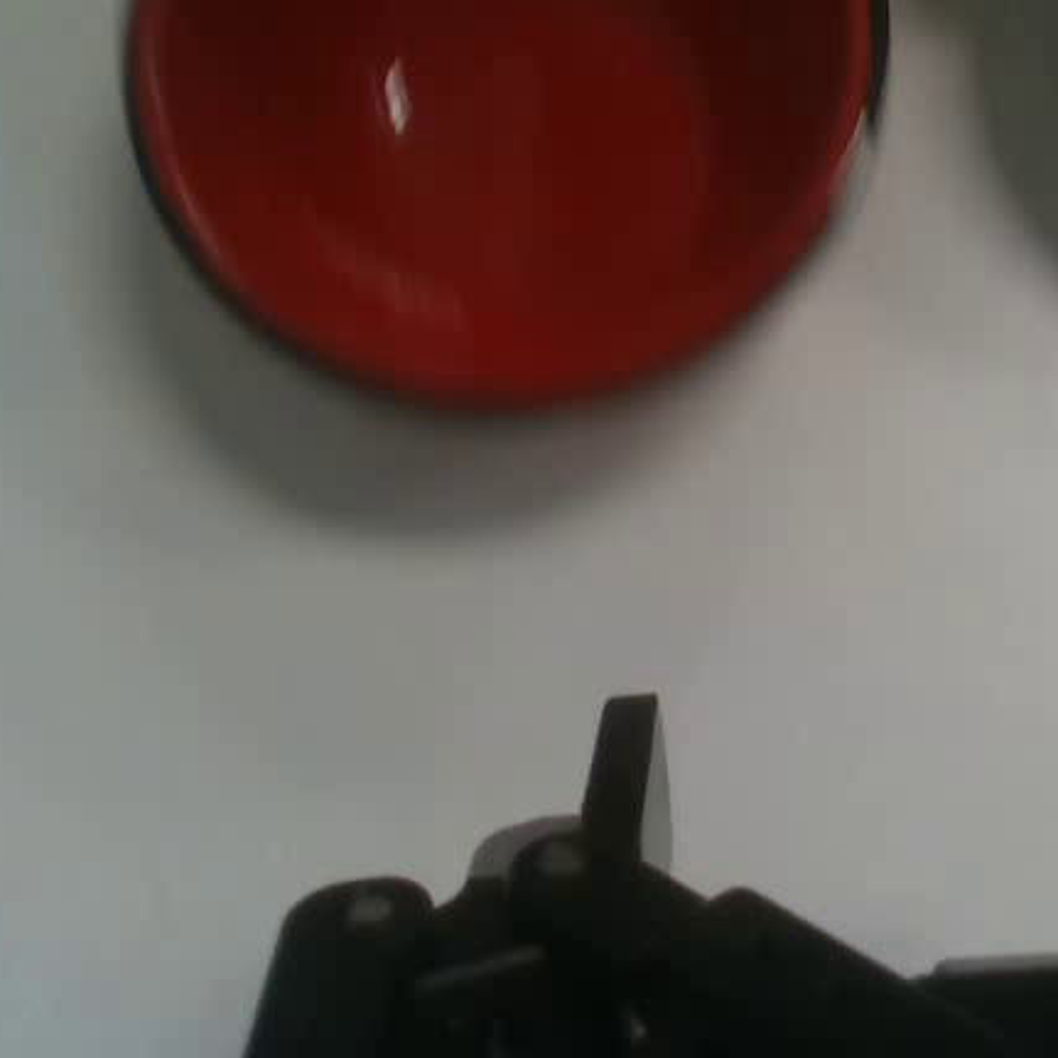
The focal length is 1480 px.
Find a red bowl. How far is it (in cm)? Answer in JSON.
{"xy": [501, 123], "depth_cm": 34.3}
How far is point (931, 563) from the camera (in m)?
0.332
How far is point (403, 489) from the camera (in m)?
0.333
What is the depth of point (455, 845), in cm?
31.5
